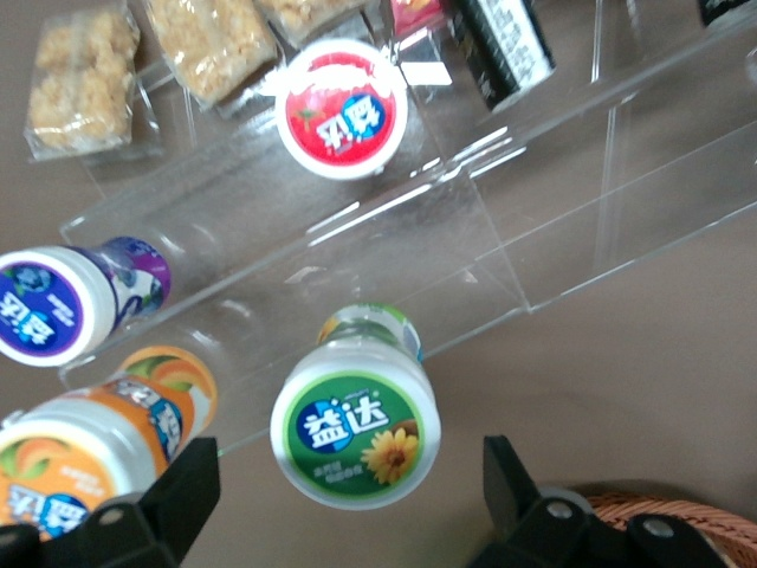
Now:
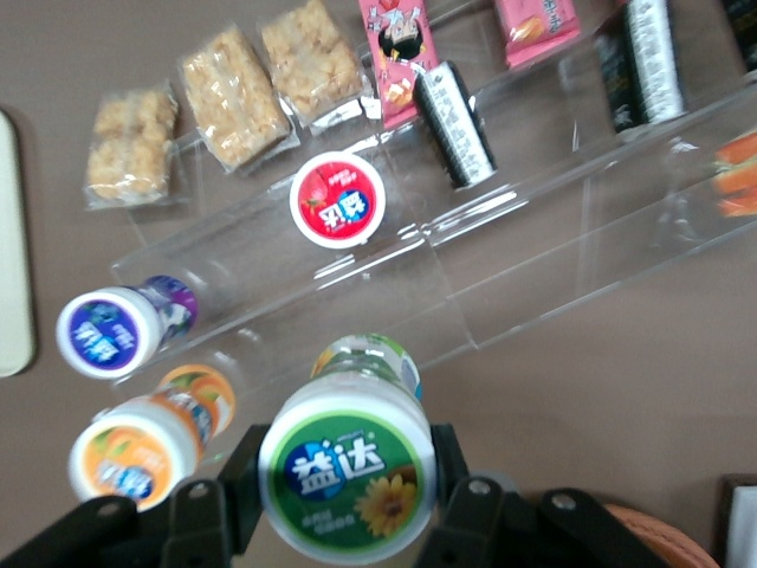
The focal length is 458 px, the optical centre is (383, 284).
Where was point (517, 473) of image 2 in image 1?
[561, 463]
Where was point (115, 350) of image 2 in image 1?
[49, 331]
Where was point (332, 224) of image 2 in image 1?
[336, 144]
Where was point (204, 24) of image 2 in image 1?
out of view
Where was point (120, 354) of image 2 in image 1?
[56, 335]
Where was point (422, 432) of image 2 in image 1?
moved
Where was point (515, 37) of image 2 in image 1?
out of view
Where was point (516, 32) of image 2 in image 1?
out of view
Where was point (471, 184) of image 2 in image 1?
[521, 89]
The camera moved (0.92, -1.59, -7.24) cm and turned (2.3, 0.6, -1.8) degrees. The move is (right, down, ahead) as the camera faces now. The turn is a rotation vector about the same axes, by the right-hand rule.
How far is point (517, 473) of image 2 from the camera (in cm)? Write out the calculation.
In image 1: (561, 463)
Lens distortion: small
Without the rotation = (561, 463) rotated by (-2.3, -0.6, 1.8) degrees = (552, 489)
Shift in x = 552 - 517 = 35 px
Pixels from centre = 552 - 383 = 169 px
Depth = (focal length × move right - pixels from centre × move ahead) / shift = (458 × 0.92 - 169 × (-7.24)) / 35 = (421.36 - (-1223.56)) / 35 = 1644.92 / 35 = 47.0 cm
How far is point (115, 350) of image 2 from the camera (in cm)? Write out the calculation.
In image 1: (49, 331)
Lens distortion: small
Without the rotation = (49, 331) rotated by (-2.3, -0.6, 1.8) degrees = (38, 339)
Shift in x = 38 - 115 = -77 px
Pixels from centre = 38 - 383 = -345 px
Depth = (focal length × move right - pixels from centre × move ahead) / shift = (458 × 0.92 - (-345) × (-7.24)) / (-77) = (421.36 - 2497.8) / (-77) = -2076.44 / (-77) = 27.0 cm
